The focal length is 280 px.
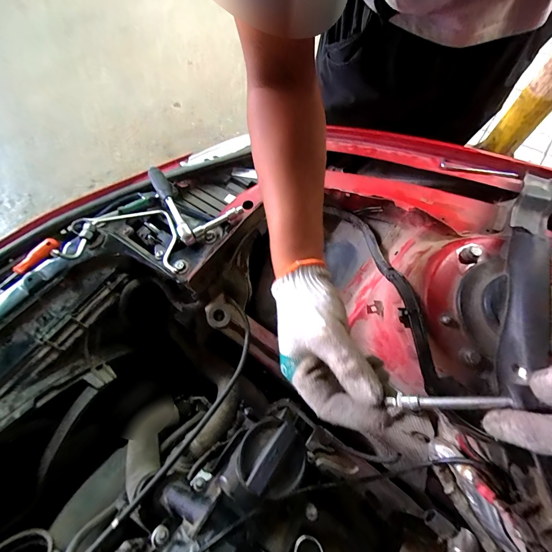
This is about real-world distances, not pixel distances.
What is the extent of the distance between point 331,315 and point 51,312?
1.523 ft

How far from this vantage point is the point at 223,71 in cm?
158.2

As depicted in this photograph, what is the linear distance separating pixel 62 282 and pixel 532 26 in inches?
31.25

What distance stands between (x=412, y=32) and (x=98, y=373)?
744mm

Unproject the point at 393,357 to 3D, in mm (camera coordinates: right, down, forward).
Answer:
(168, 117, 406)

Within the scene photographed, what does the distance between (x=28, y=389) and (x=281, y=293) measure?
17.58 inches

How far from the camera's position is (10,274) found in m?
0.478

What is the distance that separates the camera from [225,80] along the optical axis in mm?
1567

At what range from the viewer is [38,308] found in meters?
0.452

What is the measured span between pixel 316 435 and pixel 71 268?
0.479 meters

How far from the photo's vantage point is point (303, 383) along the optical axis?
252mm

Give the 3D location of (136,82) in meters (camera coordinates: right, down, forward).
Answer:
(-0.734, -1.014, 1.492)

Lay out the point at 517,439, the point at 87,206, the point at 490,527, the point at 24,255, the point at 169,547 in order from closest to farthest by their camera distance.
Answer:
the point at 517,439 → the point at 169,547 → the point at 490,527 → the point at 24,255 → the point at 87,206

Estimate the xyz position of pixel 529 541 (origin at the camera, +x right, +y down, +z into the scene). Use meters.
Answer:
(0.232, 0.243, 0.260)

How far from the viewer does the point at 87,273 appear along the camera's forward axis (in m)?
0.479

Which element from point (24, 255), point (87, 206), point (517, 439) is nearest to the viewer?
point (517, 439)

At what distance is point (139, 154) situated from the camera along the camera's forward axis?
136.2cm

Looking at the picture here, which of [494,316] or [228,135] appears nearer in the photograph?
[494,316]

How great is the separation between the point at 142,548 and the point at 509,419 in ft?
1.526

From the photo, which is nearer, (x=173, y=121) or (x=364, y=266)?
(x=364, y=266)

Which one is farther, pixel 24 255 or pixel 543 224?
pixel 24 255

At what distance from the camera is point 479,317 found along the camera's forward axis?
0.322m

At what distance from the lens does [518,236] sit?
32.6cm
